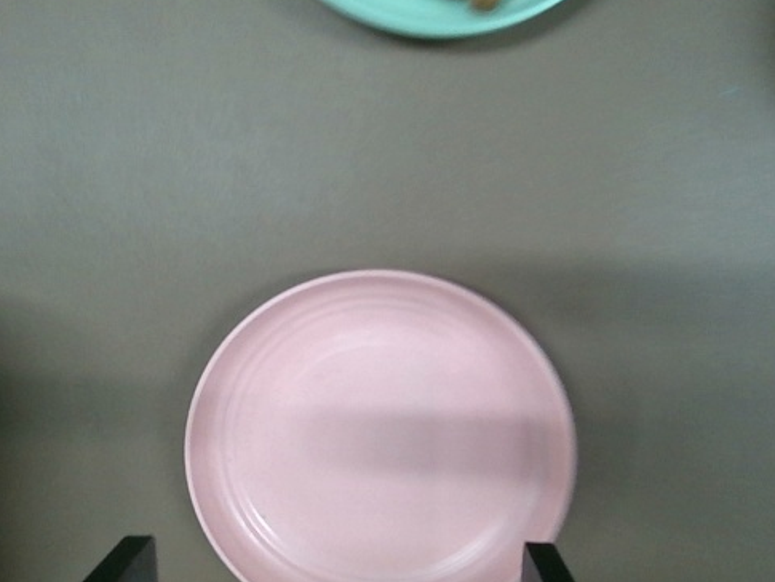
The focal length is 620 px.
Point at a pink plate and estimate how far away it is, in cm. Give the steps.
Location: (381, 448)
Edge pixels: (184, 454), (576, 454)
Size in pixels = 576 - 184 = 392 px
True size ~ 20.6 cm
Depth = focal length * true size / size in pixels = 620 * 20.6 / 392 = 32.6 cm
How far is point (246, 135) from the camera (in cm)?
30.8
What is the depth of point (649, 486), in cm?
33.9
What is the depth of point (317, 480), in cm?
34.2
